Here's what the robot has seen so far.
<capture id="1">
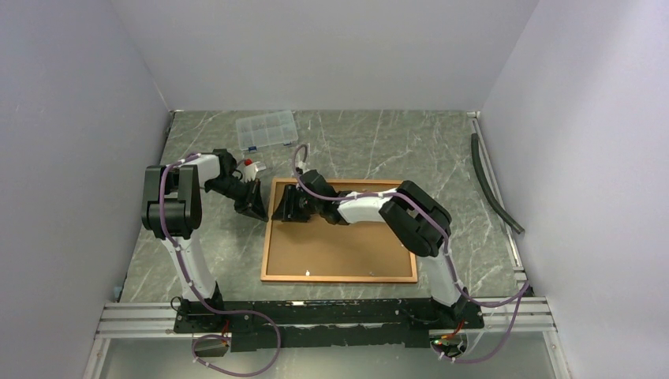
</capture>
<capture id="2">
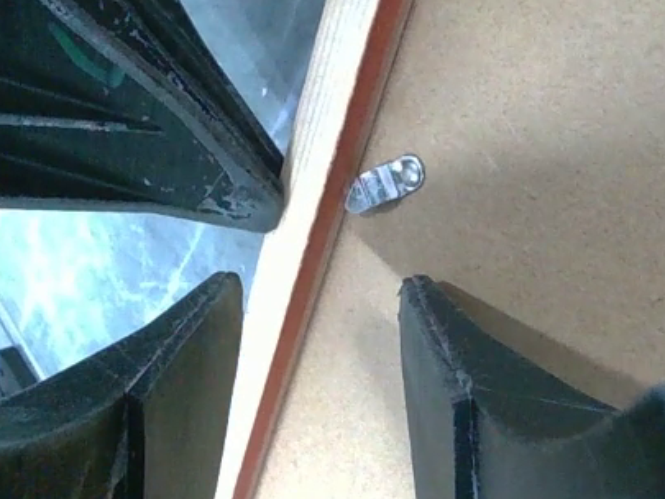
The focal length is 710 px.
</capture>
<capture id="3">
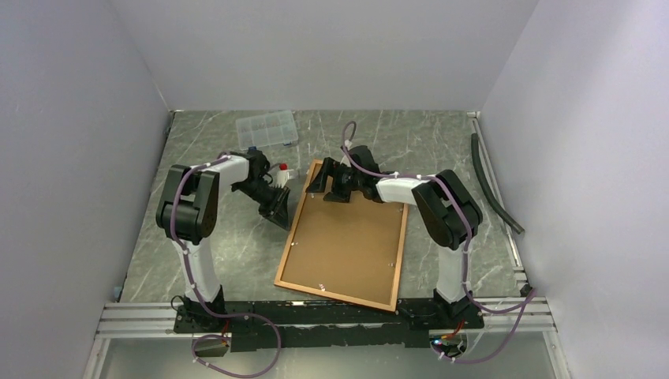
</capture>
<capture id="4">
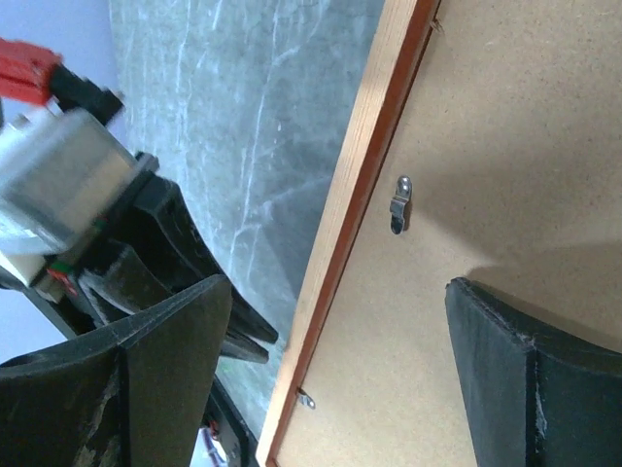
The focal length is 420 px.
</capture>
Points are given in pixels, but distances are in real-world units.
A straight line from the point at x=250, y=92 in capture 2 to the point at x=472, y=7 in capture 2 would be 3.4 inches long.
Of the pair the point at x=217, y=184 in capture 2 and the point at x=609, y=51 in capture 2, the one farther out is the point at x=217, y=184 in capture 2.
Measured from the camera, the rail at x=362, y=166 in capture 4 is 6.7 inches away.
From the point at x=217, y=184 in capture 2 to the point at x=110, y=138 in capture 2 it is 1.0 inches.
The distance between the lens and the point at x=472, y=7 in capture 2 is 5.0 inches.
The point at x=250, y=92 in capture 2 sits 7.8 inches from the camera.
